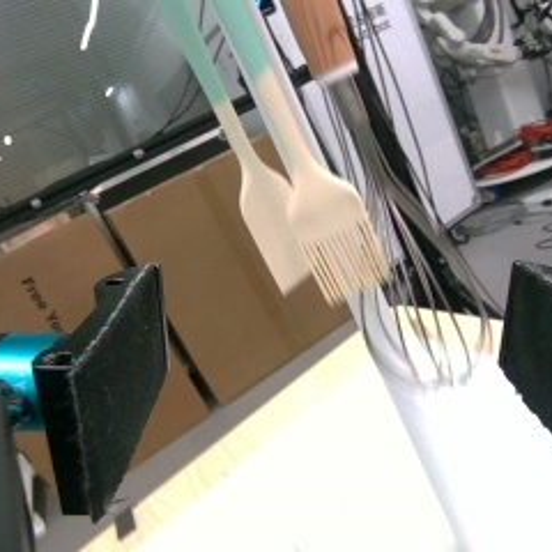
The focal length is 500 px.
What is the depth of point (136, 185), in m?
1.987
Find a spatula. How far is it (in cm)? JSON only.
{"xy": [263, 196], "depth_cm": 26.1}
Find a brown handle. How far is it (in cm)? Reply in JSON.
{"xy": [334, 51], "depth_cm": 20.5}
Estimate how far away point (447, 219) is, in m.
2.502
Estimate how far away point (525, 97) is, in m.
2.844
